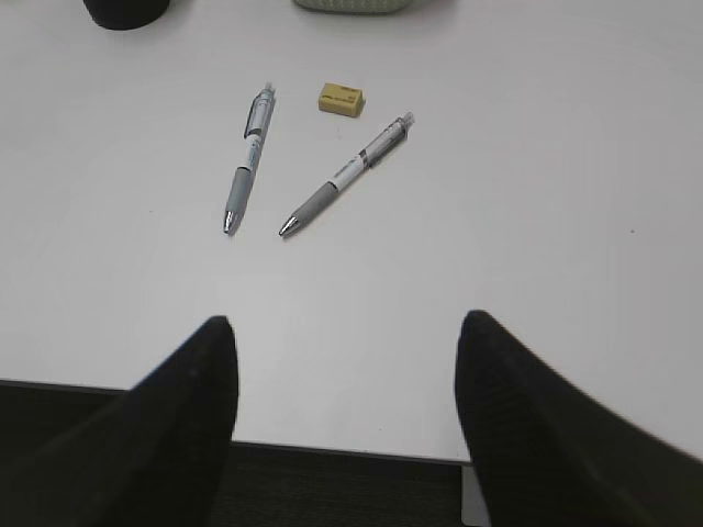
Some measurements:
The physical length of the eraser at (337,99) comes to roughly 0.036 m.
